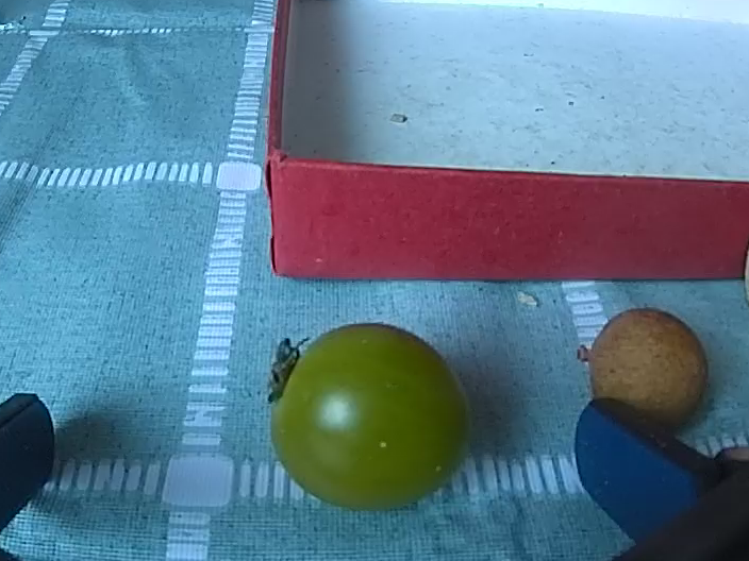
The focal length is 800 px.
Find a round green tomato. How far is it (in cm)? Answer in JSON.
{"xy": [371, 417], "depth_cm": 12.6}
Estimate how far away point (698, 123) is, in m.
0.255
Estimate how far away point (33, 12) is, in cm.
32.9
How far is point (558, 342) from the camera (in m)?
0.178
